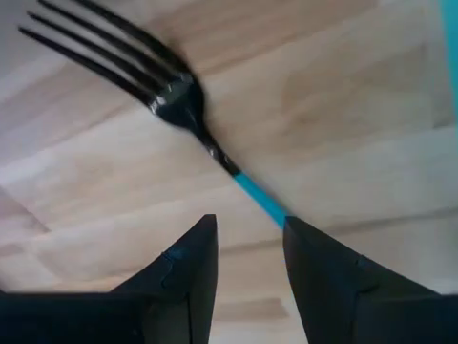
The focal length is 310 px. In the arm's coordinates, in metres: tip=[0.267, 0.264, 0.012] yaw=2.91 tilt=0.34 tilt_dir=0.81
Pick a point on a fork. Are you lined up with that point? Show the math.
Fork: pixel (154, 75)
Where the gripper would land: (256, 198)
Gap right in the image: about -0.034 m
Gap up in the image: about 0.048 m
Image right, in the arm's axes = (cos(yaw), sin(yaw)) = (cos(2.91), sin(2.91)) = (-0.973, 0.230)
Image up, in the arm's axes = (-sin(yaw), cos(yaw)) = (-0.230, -0.973)
Move = gap right * image right + gap up * image up = -0.034 * (-0.973, 0.230) + 0.048 * (-0.230, -0.973) = (0.022, -0.055) m
Goal = tip + move = (0.267, 0.264) + (0.022, -0.055) = (0.289, 0.209) m
Distance to move = sqrt(0.022^2 + (-0.055)^2) = 0.059 m
Lined up (within 0.02 m)? 0.059 >= 0.02, so no
